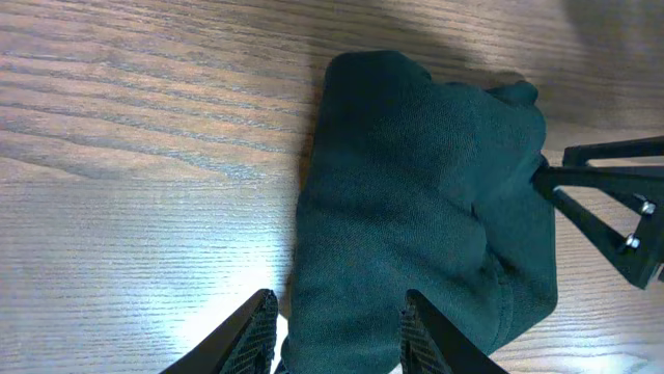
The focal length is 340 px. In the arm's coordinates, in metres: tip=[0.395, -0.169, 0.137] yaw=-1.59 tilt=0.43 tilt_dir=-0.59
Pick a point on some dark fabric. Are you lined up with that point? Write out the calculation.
Dark fabric: at (425, 217)
Going straight down, the gripper lands at: (282, 216)
Error right in the picture ≈ 0.070 m
Error up in the picture ≈ 0.010 m
Picture right, in the arm's axes = (cos(yaw), sin(yaw)) = (cos(-1.59), sin(-1.59)) = (-0.019, -1.000)
Picture up, in the arm's axes = (-sin(yaw), cos(yaw)) = (1.000, -0.019)
Move = error right × picture right + error up × picture up = 0.070 × (-0.019, -1.000) + 0.010 × (1.000, -0.019) = (0.009, -0.070) m
Target = tip + move = (0.395, -0.169) + (0.009, -0.070) = (0.404, -0.239) m
Length of the move = √(0.009² + (-0.070)²) = 0.071 m
Lined up (within 0.02 m)? 0.071 ≥ 0.02, so no
